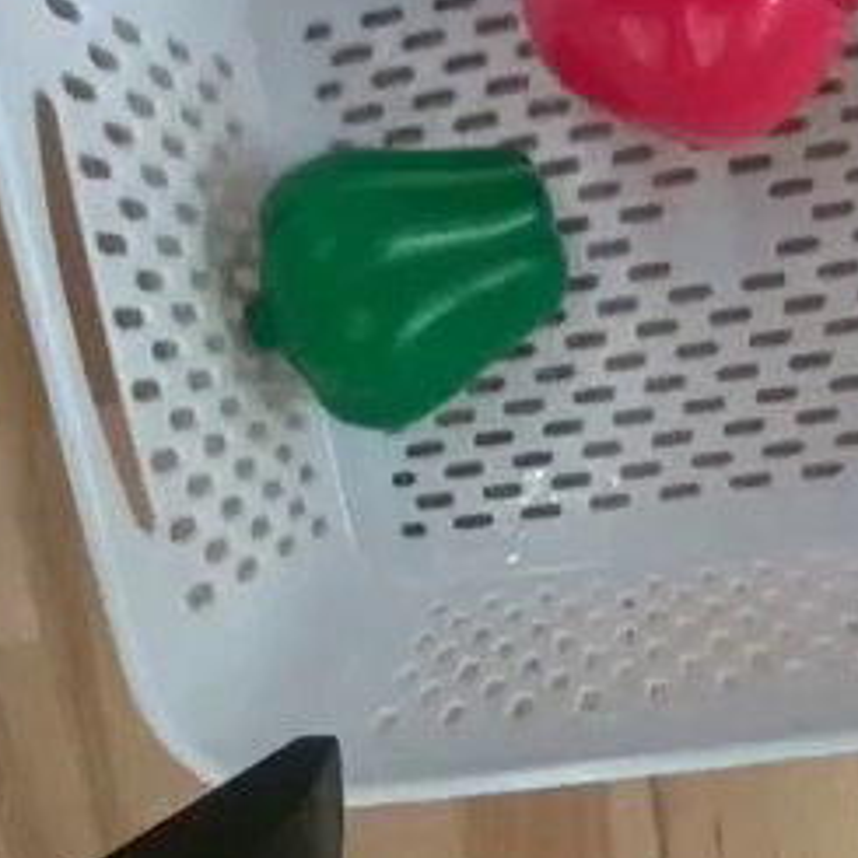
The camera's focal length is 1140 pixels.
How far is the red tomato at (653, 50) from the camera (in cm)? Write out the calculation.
Actual size ≈ 4.8 cm
Edges: (537, 50), (838, 50)
Size in pixels = 838 − 537 = 301 px
Distance from the camera = focal length × actual size ÷ size in pixels = 1140 × 4.8 ÷ 301 = 18.2 cm
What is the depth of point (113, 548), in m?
0.161
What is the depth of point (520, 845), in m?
0.261
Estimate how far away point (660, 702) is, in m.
0.179
